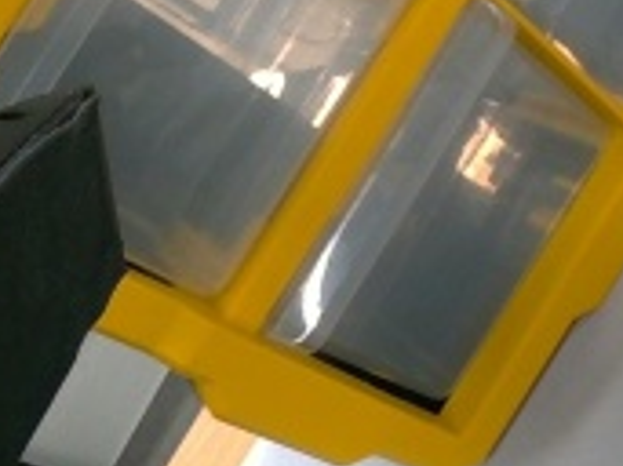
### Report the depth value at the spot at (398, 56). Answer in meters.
0.218 m

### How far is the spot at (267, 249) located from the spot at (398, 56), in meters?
0.065 m

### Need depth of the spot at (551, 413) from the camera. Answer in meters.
0.266 m

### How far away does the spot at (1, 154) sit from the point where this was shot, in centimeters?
8.5 cm

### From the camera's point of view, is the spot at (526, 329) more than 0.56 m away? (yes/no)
No

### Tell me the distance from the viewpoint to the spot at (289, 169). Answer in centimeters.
21.9 cm

